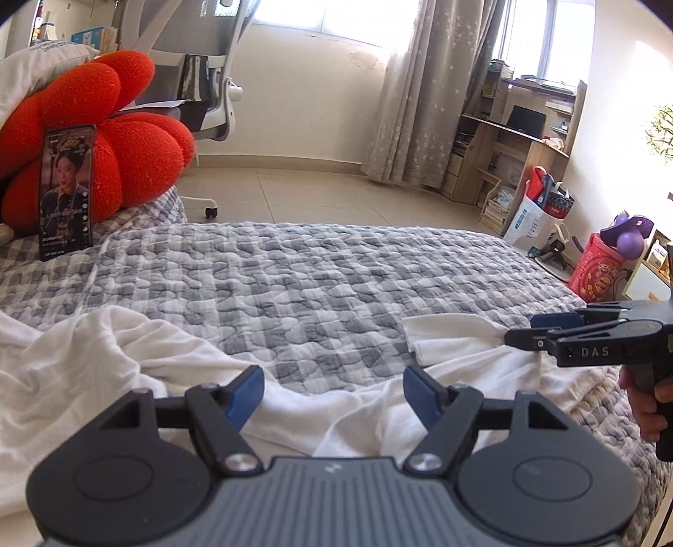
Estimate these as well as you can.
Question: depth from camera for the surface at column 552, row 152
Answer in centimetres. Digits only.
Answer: 155.0

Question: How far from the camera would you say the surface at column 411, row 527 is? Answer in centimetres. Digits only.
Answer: 4.1

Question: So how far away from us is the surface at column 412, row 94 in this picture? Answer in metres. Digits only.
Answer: 1.815

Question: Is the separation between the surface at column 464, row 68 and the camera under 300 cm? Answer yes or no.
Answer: yes

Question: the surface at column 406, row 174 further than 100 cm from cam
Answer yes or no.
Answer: yes

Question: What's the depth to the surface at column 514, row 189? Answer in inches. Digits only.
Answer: 72.5

